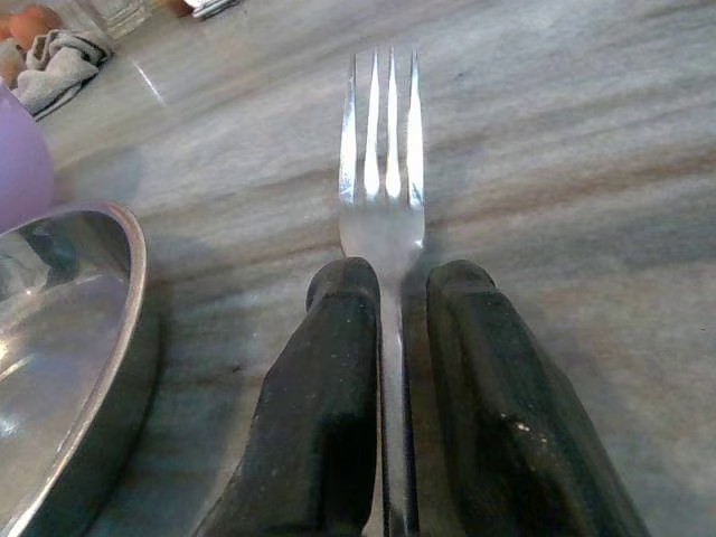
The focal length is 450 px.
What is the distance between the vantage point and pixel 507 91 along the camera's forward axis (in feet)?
0.48

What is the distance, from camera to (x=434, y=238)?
121 millimetres

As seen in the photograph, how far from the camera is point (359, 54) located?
212 millimetres

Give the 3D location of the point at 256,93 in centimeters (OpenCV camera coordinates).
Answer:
(-5.3, -8.8, 23.5)

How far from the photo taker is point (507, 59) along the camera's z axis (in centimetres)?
15.8

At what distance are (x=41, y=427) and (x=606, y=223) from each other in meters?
0.16

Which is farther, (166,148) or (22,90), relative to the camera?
(22,90)

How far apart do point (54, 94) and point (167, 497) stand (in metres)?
0.44

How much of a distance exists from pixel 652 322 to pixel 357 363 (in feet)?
0.19

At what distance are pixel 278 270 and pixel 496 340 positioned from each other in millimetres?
75

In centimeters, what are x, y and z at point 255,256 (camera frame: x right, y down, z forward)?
(-3.2, -0.2, 14.2)

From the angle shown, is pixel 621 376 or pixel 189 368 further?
pixel 189 368

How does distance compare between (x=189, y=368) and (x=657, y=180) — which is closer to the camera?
(x=657, y=180)

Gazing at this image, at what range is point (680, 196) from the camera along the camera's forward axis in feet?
0.32

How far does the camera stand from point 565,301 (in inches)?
3.61

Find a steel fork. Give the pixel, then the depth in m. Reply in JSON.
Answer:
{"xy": [387, 189], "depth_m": 0.143}

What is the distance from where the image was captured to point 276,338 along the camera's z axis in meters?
0.12

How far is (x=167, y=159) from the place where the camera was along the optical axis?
22.6 cm
